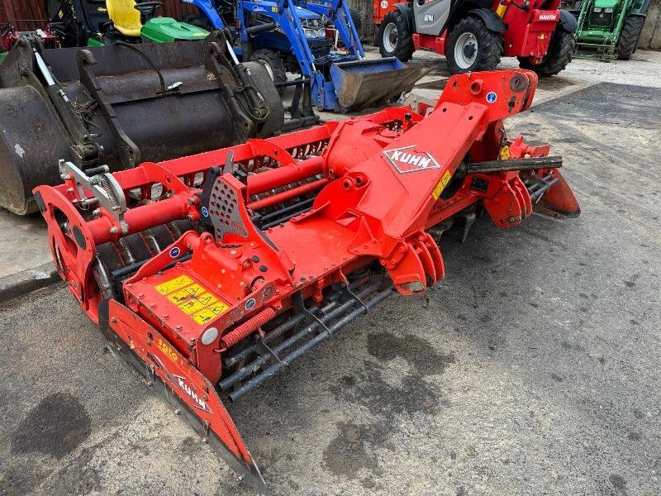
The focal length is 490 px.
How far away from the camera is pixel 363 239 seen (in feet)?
9.08

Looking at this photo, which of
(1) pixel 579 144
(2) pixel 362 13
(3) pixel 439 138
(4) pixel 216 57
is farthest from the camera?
(2) pixel 362 13

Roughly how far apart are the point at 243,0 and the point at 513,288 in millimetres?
6619

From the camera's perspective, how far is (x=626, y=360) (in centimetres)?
297

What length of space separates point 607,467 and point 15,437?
279cm

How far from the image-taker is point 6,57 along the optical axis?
14.3 feet

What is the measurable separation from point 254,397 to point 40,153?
8.58 ft

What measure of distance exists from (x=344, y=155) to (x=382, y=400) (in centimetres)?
171

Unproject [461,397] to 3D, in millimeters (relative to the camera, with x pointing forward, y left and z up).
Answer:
(2652, -711, -810)

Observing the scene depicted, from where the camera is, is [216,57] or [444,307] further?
[216,57]

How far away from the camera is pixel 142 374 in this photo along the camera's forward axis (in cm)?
249

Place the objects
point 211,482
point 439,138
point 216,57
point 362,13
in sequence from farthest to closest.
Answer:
point 362,13, point 216,57, point 439,138, point 211,482

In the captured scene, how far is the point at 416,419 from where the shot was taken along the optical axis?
2500mm

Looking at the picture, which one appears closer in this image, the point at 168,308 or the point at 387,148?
the point at 168,308

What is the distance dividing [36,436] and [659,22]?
22.6 m

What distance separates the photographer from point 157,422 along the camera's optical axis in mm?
2402

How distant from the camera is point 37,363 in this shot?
2742 mm

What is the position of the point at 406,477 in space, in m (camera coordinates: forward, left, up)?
(2.20, -0.34, -1.03)

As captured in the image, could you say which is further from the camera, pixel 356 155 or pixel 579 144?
pixel 579 144

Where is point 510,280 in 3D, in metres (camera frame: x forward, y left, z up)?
(3.73, -1.37, -0.25)

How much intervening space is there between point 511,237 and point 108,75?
3956 millimetres

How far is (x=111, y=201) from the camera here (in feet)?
7.16

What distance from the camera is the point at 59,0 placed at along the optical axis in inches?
257
